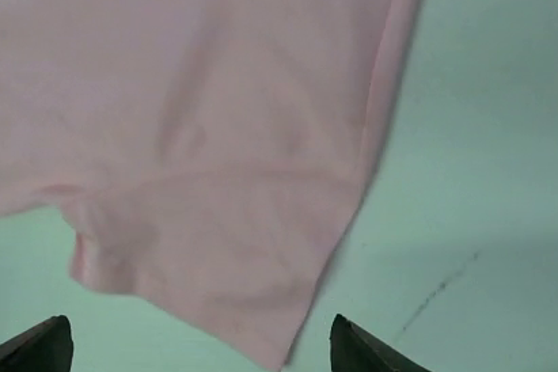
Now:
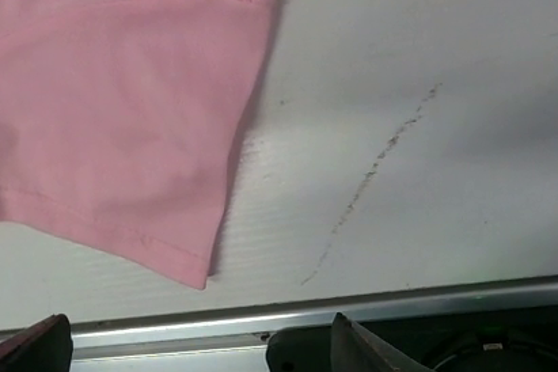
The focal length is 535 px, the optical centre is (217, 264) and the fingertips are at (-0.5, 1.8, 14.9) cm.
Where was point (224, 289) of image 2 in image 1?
out of view
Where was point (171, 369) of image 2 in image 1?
out of view
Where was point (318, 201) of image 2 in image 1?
[379, 321]
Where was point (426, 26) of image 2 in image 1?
[475, 210]
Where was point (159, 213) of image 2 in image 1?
[255, 309]
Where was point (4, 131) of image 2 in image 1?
[151, 231]
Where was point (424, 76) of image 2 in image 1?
[470, 243]
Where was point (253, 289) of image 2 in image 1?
out of view
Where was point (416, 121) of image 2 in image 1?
[461, 274]
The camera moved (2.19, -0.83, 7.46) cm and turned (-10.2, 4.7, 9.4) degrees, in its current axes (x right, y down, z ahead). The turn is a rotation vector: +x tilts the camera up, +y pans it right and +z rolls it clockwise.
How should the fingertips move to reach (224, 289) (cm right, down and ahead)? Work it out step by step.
In image 1: out of view, so can't triangulate
Estimated depth ≈ 26.0 cm
Right of the camera = (x − centre x) × depth ÷ focal length = (224 − 217) × 26.0 ÷ 535 = 0.3 cm
Down from the camera = (y − centre y) × depth ÷ focal length = (289 − 264) × 26.0 ÷ 535 = 1.2 cm
Offset = (right, down, depth) − fingertips = (0.3, 1.2, 26.0) − (-0.5, 1.8, 14.9) = (0.8, -0.6, 11.1) cm
Between the fingers? no
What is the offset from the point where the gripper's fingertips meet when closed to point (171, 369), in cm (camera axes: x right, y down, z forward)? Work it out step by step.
In image 1: out of view, so can't triangulate
Estimated depth ≈ 29.7 cm
Right of the camera = (x − centre x) × depth ÷ focal length = (171 − 217) × 29.7 ÷ 535 = -2.6 cm
Down from the camera = (y − centre y) × depth ÷ focal length = (369 − 264) × 29.7 ÷ 535 = 5.8 cm
Offset = (right, down, depth) − fingertips = (-2.6, 5.8, 29.7) − (-0.5, 1.8, 14.9) = (-2.1, 4.0, 14.8) cm
Between the fingers? no
